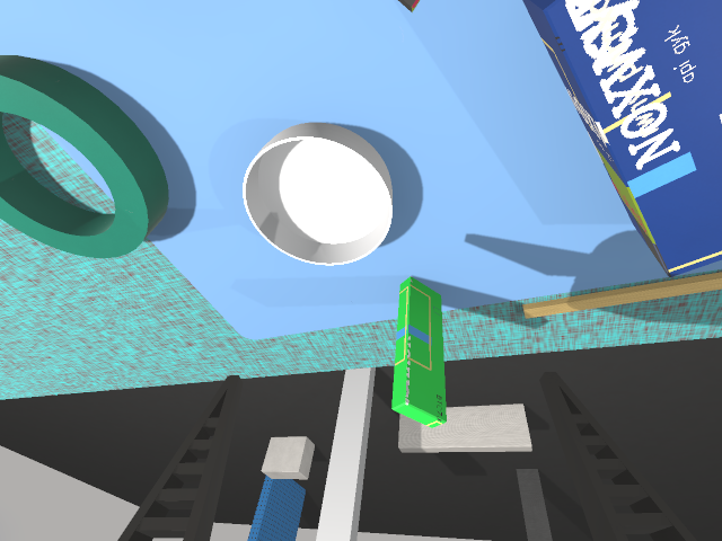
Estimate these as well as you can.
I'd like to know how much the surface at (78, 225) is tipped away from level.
90°.
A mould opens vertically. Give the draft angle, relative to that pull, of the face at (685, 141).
90°.
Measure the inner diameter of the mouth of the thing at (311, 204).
0.078m.
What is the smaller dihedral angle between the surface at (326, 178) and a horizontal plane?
0°.
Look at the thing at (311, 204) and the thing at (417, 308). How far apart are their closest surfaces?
0.043m.
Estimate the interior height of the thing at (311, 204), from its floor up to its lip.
0.018m.
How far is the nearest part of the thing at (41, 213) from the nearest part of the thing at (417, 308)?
0.159m.
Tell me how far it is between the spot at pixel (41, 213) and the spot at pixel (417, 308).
0.243m.
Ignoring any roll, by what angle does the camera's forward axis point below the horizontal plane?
46°.
